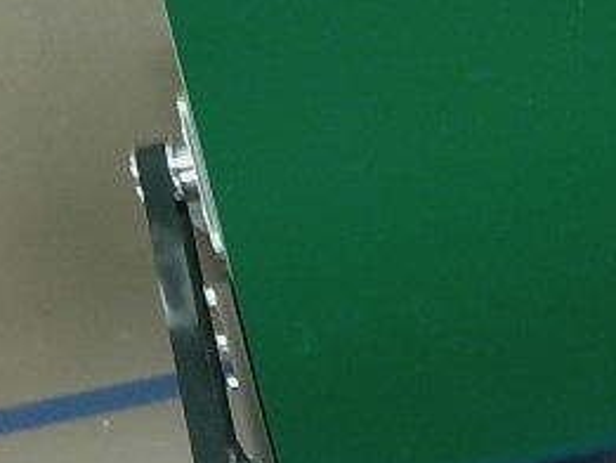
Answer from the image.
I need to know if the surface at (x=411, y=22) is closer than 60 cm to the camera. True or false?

true

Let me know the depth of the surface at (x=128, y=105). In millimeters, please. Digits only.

390

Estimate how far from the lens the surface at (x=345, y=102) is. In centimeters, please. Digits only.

31.7

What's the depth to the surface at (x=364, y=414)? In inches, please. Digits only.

13.3

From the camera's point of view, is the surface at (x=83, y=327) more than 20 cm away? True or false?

true

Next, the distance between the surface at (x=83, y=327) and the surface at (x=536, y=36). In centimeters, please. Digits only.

19.8

